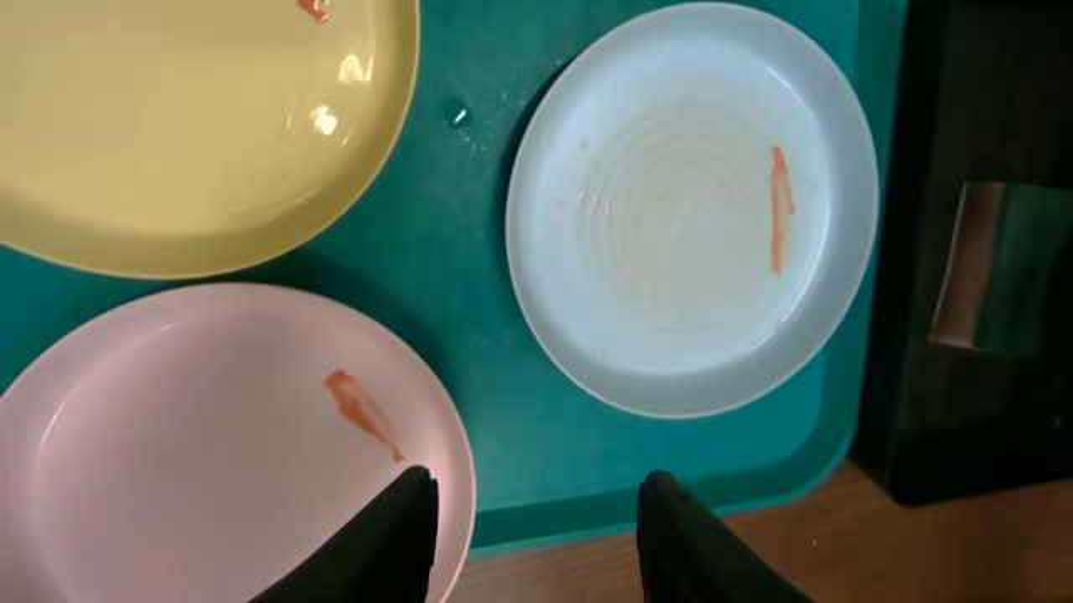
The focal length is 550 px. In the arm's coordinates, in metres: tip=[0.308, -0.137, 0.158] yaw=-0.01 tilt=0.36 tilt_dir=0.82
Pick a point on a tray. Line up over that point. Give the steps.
Tray: pixel (408, 260)
Where the gripper would land: (449, 310)
Gap right in the image ≈ -0.018 m
Gap up in the image ≈ 0.024 m
Image right, in the arm's axes = (cos(yaw), sin(yaw)) = (cos(-0.01), sin(-0.01)) = (1.000, -0.010)
Image up, in the arm's axes = (-sin(yaw), cos(yaw)) = (0.010, 1.000)
Move = gap right × image right + gap up × image up = -0.018 × (1.000, -0.010) + 0.024 × (0.010, 1.000) = (-0.018, 0.024) m
Target = tip + move = (0.308, -0.137) + (-0.018, 0.024) = (0.290, -0.113) m
Distance to move = √((-0.018)² + 0.024²) = 0.030 m
Lined up before moving (within 0.02 m)? 0.030 ≥ 0.02, so no
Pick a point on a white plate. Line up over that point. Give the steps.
White plate: pixel (701, 92)
Where the gripper would land: (449, 310)
Gap right in the image ≈ 0.116 m
Gap up in the image ≈ 0.100 m
Image right, in the arm's axes = (cos(yaw), sin(yaw)) = (cos(-0.01), sin(-0.01)) = (1.000, -0.010)
Image up, in the arm's axes = (-sin(yaw), cos(yaw)) = (0.010, 1.000)
Move = gap right × image right + gap up × image up = 0.116 × (1.000, -0.010) + 0.100 × (0.010, 1.000) = (0.117, 0.099) m
Target = tip + move = (0.308, -0.137) + (0.117, 0.099) = (0.425, -0.038) m
Distance to move = √(0.117² + 0.099²) = 0.153 m
Lined up before moving (within 0.02 m)? 0.153 ≥ 0.02, so no
